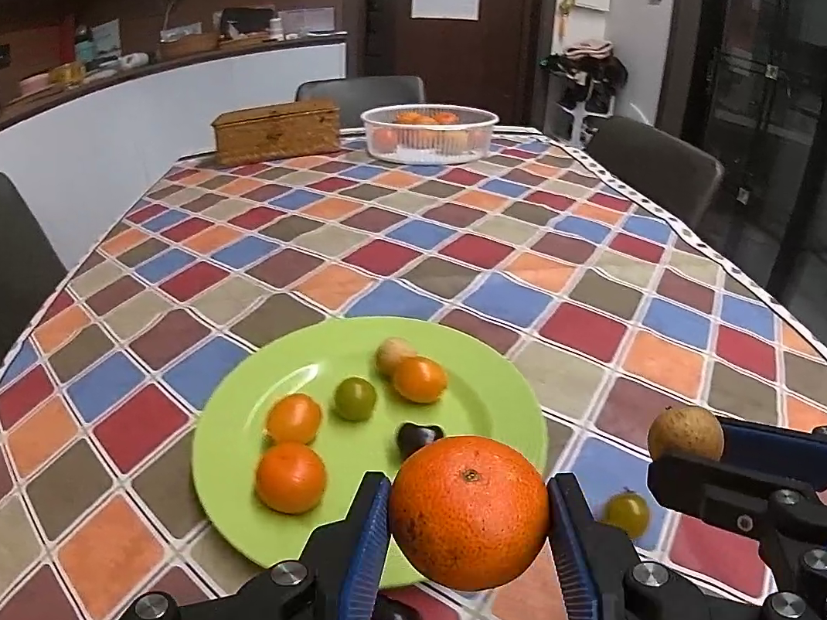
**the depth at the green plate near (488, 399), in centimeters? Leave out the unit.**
31.5

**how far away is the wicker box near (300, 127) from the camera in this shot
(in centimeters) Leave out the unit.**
79.5

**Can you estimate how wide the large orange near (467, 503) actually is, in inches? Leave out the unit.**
1.5

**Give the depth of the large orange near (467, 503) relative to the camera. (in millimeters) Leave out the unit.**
104

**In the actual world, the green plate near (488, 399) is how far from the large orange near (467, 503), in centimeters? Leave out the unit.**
21.2

